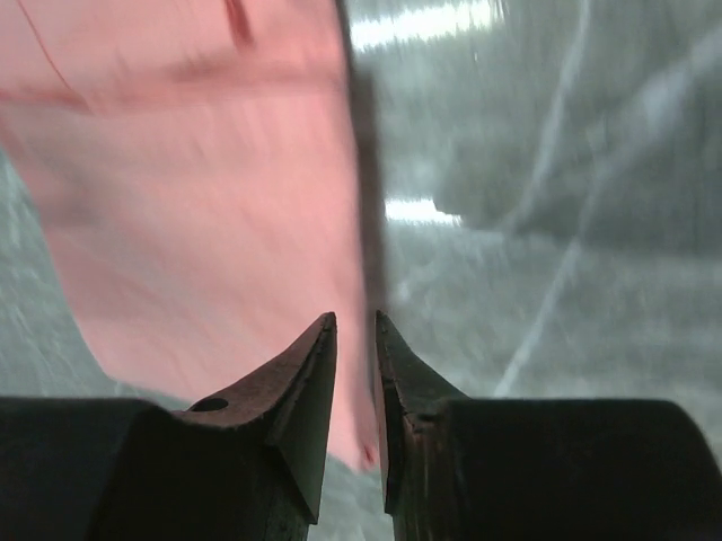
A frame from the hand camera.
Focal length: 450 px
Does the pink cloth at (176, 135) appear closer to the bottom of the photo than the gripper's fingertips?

no

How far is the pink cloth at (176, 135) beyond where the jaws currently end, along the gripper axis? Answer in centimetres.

9.1 cm

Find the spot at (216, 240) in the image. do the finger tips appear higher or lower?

lower

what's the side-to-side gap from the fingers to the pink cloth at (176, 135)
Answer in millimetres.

83 mm to the left

